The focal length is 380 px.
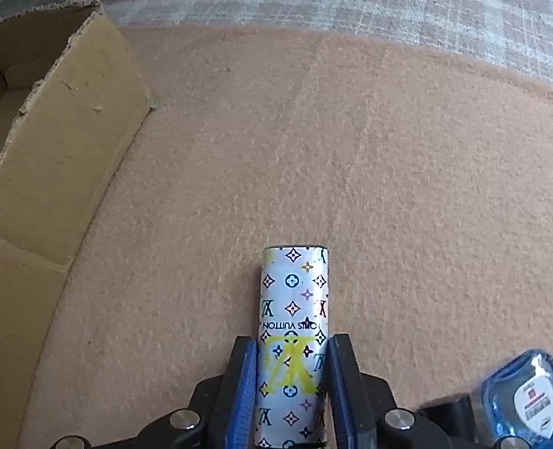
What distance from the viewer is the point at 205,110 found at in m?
0.174

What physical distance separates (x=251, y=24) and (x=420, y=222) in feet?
0.482

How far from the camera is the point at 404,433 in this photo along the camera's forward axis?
0.067m

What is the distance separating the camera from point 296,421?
101mm

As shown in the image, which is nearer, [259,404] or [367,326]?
[259,404]

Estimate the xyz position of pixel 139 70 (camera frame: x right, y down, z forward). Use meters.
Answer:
(-0.065, -0.073, 0.160)

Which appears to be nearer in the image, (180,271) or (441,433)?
(441,433)

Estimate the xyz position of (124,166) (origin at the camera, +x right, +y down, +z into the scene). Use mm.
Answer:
(-73, -28, 170)

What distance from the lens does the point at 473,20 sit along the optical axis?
17.4cm

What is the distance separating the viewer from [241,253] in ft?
0.468

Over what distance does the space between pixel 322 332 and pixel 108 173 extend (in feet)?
0.386

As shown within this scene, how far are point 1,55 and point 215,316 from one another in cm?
23.1

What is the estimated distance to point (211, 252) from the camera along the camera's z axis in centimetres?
14.5

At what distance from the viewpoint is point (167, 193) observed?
159mm

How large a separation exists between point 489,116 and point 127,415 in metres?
0.198

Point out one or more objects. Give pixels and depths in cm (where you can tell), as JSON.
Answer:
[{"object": "small clear-blue dispenser", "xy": [530, 398]}, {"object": "peach-coloured tabletop", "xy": [413, 166], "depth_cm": 14.4}, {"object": "patterned lighter", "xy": [293, 364], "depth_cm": 10.7}]

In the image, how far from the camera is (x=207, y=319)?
5.33 inches

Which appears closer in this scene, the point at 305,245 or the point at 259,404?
the point at 259,404
